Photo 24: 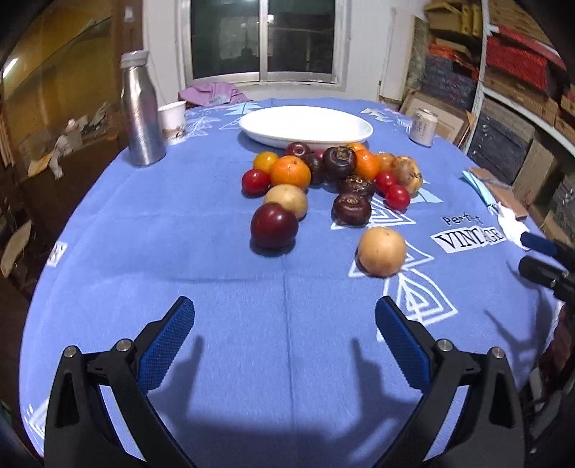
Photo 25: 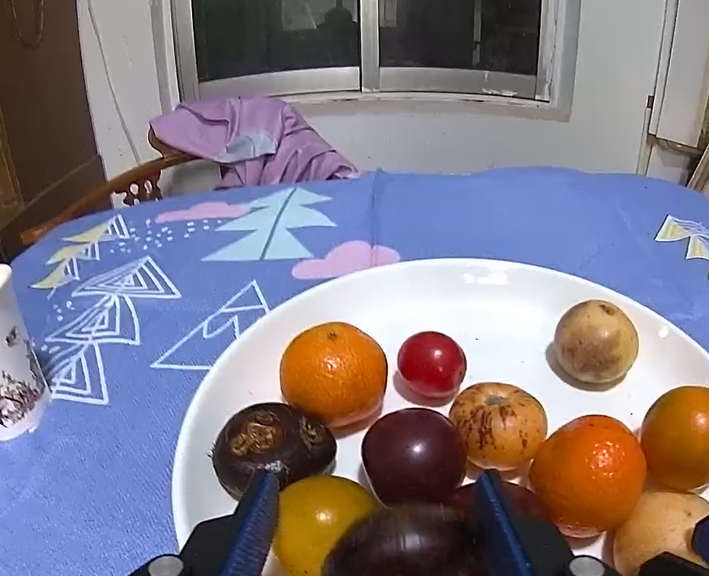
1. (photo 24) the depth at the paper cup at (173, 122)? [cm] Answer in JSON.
{"value_cm": 35.5}
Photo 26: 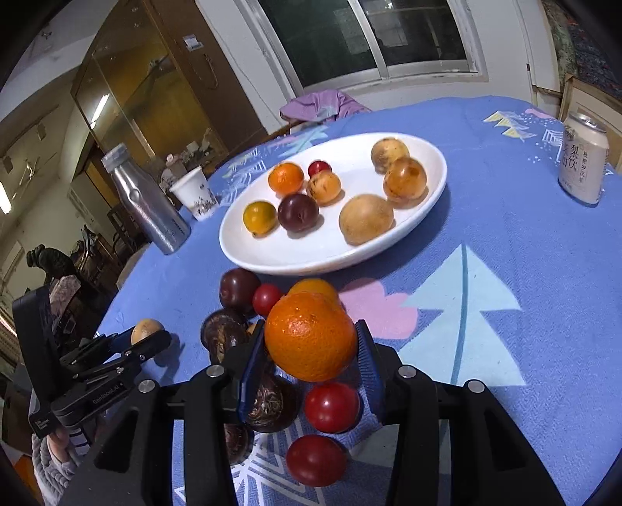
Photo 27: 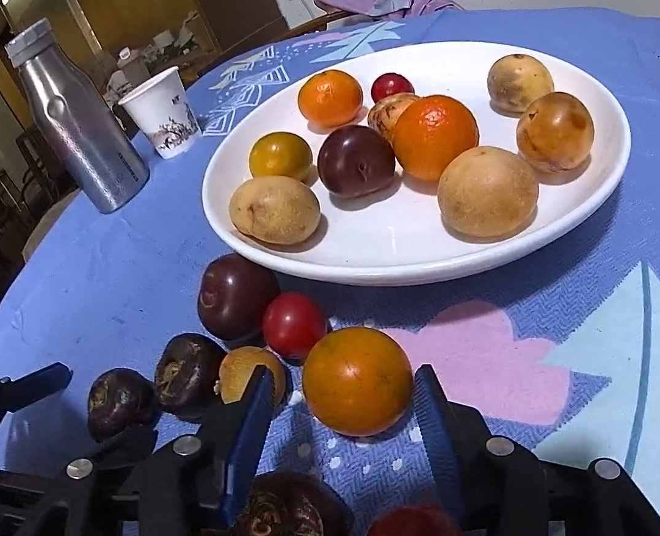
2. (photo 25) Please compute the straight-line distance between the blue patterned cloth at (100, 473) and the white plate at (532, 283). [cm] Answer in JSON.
{"value_cm": 25.7}
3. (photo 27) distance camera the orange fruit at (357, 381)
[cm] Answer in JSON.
{"value_cm": 11.0}
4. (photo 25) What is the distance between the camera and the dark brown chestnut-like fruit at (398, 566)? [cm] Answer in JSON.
{"value_cm": 9.5}
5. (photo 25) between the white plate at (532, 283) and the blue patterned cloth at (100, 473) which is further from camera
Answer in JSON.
{"value": "white plate"}
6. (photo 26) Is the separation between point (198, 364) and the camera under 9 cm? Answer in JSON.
{"value": false}
